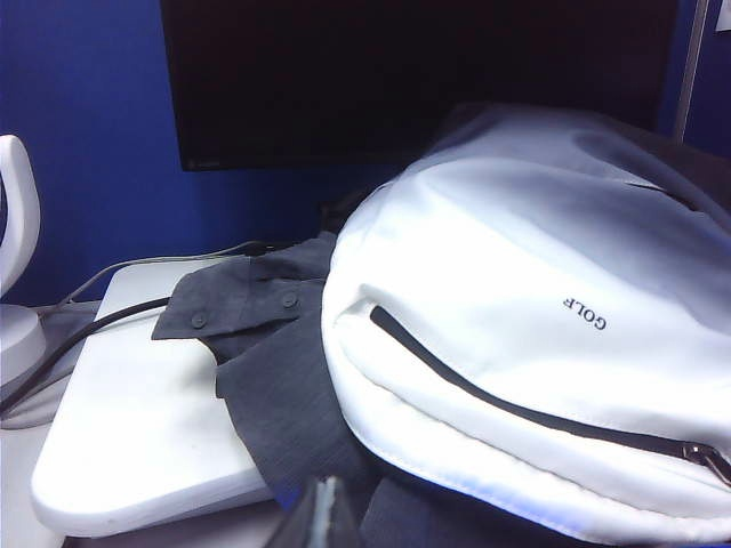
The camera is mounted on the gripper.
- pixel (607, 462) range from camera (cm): 23.3
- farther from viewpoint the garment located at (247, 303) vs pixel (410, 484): garment located at (247, 303)
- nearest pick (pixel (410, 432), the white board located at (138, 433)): pixel (410, 432)
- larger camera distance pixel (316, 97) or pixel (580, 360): pixel (316, 97)
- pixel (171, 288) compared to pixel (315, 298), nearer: pixel (315, 298)
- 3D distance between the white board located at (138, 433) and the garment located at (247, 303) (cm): 10.6
